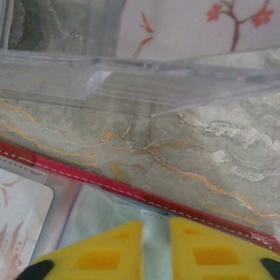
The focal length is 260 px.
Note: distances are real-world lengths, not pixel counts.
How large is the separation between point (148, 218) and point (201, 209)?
21 mm

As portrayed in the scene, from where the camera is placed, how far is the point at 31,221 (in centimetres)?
10.4

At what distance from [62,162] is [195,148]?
0.172 feet

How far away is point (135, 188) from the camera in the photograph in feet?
0.34

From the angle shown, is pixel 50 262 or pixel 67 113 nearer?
pixel 50 262

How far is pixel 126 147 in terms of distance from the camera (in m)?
0.10

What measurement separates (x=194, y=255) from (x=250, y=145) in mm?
52

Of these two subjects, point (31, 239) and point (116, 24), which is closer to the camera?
point (116, 24)

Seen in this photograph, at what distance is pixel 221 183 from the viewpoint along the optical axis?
0.334 feet

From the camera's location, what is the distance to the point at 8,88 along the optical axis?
4.11 inches

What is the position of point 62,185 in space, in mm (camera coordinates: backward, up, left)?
(-104, -18, 30)

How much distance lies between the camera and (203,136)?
102 millimetres

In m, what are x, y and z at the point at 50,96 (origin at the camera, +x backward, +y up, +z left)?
(-0.104, 0.017, 0.035)

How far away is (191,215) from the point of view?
10.2 centimetres

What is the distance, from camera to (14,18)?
103mm

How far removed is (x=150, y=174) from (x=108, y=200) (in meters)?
0.02

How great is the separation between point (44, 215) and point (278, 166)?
0.310 feet

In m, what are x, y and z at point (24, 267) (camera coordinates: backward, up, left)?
(-0.102, -0.048, 0.044)

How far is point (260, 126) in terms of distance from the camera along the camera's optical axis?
0.10 m

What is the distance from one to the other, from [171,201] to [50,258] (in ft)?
0.16
